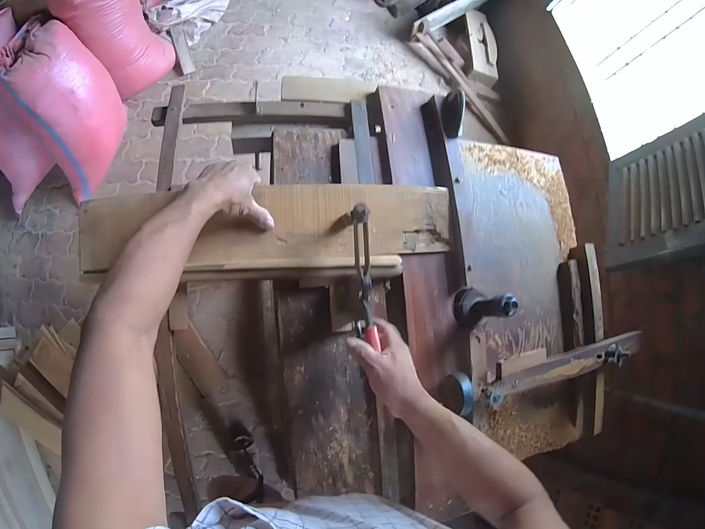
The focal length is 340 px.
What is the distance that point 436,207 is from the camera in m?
0.64

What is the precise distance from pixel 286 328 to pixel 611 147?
142.8 cm

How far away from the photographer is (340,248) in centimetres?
58.7

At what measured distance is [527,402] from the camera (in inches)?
26.22

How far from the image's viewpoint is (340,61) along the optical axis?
158.9 centimetres

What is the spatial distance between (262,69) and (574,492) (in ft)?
7.75

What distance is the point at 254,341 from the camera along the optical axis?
1272 millimetres

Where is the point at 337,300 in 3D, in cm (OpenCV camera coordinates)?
(-2.6, 6.2, 59.3)

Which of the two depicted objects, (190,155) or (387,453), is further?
(190,155)

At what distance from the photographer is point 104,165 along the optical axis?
110.2 centimetres

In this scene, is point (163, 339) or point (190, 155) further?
point (190, 155)

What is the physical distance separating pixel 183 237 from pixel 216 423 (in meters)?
1.09

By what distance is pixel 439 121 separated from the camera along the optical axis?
2.197 ft

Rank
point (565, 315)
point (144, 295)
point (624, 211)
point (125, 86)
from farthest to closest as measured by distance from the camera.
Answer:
point (125, 86), point (624, 211), point (565, 315), point (144, 295)

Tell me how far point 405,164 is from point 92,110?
3.751 ft

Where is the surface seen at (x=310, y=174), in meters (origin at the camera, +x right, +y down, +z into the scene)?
(-0.079, -0.171, 0.639)

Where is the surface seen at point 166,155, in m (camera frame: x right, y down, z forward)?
(-0.353, -0.208, 0.563)

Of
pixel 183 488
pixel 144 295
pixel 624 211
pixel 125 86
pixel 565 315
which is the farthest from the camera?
pixel 125 86

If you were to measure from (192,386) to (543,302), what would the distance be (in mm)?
1235

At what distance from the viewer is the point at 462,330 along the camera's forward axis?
2.059 ft

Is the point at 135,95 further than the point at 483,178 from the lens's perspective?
Yes

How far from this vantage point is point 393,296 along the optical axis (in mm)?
626

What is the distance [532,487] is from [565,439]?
1.606ft
